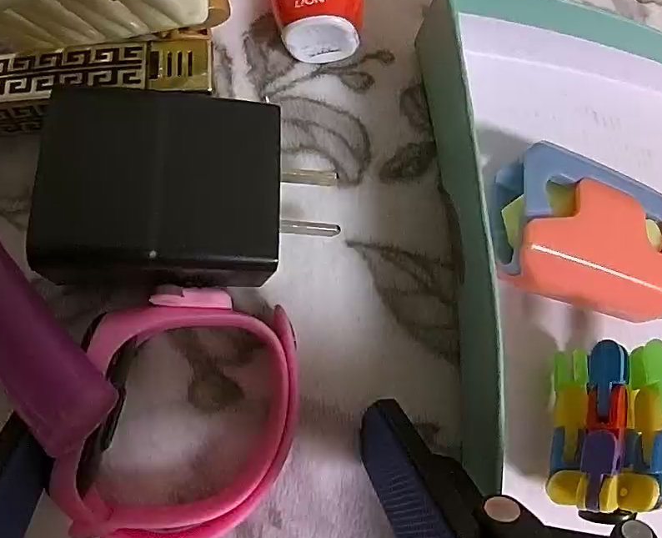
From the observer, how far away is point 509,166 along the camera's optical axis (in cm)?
13.4

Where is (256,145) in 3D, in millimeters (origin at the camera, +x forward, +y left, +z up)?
(104, 15, 26)

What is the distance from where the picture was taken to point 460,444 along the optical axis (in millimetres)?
127

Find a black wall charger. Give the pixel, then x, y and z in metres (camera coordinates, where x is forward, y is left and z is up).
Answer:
(157, 198), at (0.095, 0.033, 0.014)

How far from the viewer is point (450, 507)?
0.082 meters

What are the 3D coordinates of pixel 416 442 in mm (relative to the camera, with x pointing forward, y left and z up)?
(101, -19, -35)

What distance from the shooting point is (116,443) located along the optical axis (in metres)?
0.108

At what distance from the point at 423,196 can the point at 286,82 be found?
49 mm

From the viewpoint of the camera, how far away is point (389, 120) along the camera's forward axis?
0.463 ft

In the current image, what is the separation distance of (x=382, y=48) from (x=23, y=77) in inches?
4.02

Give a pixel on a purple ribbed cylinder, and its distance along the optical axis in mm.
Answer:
(12,310), 89 mm

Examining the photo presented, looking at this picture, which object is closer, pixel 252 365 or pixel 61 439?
pixel 61 439

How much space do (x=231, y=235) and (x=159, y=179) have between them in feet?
0.060

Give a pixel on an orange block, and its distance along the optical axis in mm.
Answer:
(599, 252), 121 mm

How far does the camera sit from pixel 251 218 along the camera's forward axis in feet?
0.331

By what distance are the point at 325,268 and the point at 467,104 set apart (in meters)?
0.053

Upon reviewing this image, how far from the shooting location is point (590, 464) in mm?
102

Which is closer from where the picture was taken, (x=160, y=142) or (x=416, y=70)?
(x=160, y=142)

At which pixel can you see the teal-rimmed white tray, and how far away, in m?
(453, 168), 0.125 m

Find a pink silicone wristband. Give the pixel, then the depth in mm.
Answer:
[208, 419], 114 mm

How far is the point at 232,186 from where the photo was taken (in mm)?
101

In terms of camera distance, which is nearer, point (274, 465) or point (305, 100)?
point (274, 465)
